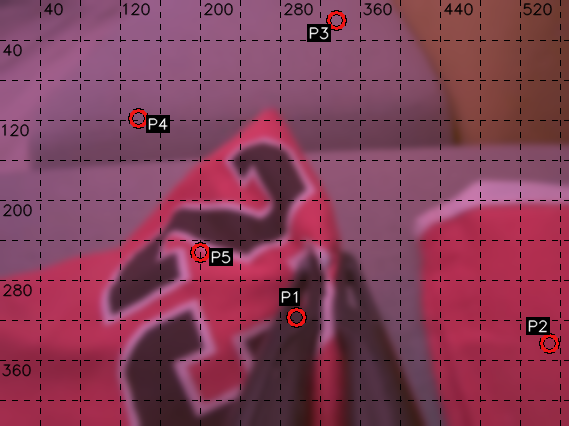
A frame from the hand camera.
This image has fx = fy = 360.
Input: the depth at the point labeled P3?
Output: 560 mm
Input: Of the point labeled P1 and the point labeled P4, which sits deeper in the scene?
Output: the point labeled P4
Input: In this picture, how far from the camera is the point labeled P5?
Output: 115 mm
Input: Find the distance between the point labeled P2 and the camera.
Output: 119 mm
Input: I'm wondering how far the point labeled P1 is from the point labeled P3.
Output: 584 mm
